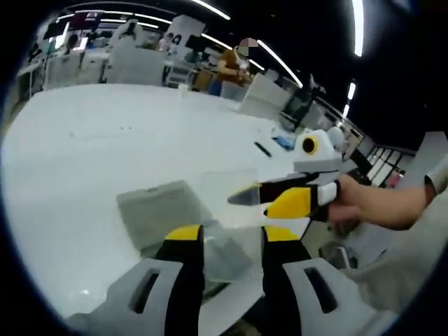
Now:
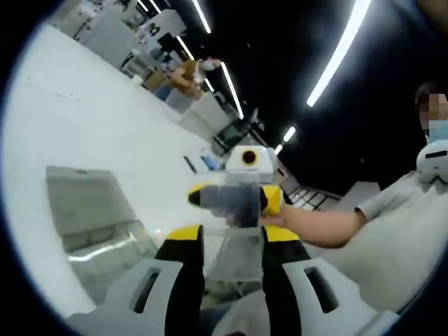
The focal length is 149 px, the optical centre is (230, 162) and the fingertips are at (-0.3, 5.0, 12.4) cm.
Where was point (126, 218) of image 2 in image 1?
[203, 220]
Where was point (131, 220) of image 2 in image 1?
[209, 220]
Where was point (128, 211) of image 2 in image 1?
[204, 213]
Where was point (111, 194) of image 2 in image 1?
[187, 201]
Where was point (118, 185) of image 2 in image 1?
[192, 190]
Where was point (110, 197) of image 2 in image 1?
[186, 204]
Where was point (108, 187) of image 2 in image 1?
[182, 195]
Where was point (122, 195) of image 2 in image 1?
[197, 199]
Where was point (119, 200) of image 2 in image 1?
[194, 204]
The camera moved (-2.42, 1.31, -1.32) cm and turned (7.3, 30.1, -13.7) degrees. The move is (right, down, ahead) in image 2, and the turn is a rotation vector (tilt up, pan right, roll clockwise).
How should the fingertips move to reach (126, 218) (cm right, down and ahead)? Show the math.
Same point in image 1: (203, 220)
Lens distortion: too large to triangulate
Depth ~ 21.1 cm
Right of the camera ~ -19.2 cm
Down from the camera ~ 10.3 cm
From the fingertips = (right, down, depth) - fingertips = (-19.2, 10.3, 21.1) - (-0.3, 5.0, 12.4) = (-18.9, 5.3, 8.7) cm
Between the fingers? no
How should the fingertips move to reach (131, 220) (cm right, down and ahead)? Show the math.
Same point in image 1: (209, 220)
Lens distortion: too large to triangulate
Depth ~ 20.8 cm
Right of the camera ~ -17.5 cm
Down from the camera ~ 10.2 cm
From the fingertips = (right, down, depth) - fingertips = (-17.5, 10.2, 20.8) - (-0.3, 5.0, 12.4) = (-17.2, 5.2, 8.4) cm
Between the fingers? no
